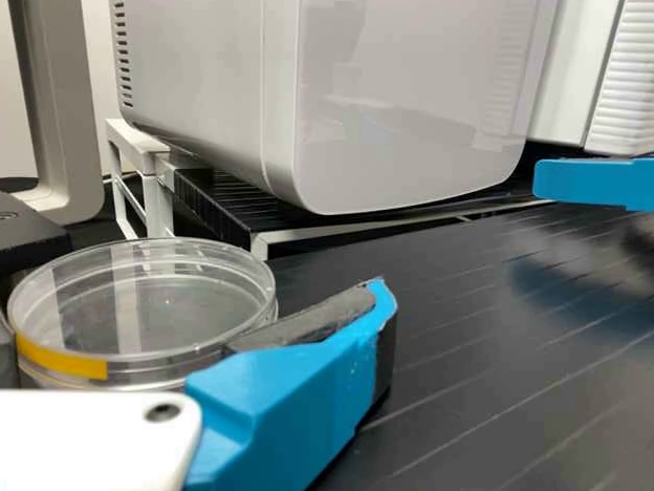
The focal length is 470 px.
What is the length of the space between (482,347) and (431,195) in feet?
0.645

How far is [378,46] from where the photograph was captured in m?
0.276

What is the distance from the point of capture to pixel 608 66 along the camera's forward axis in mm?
407

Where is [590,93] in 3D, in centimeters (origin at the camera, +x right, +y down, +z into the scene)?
(23.4, -13.4, 42.1)

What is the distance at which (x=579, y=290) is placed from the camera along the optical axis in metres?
0.236

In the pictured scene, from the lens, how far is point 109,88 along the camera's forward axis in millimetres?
857

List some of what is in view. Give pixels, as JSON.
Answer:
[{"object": "clear petri dish", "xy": [148, 296]}]

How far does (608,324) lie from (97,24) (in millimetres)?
892

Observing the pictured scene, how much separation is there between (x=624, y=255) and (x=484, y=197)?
14.6 centimetres

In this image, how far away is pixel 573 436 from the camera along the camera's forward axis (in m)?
0.140

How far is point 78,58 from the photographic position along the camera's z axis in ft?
0.843

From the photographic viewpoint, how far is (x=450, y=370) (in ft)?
0.551

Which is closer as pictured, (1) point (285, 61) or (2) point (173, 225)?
(1) point (285, 61)

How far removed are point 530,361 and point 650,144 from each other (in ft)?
1.221

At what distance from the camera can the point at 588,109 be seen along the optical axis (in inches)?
16.77

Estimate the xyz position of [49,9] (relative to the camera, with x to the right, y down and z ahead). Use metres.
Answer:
(-0.142, -0.121, 0.239)

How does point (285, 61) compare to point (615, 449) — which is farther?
point (285, 61)
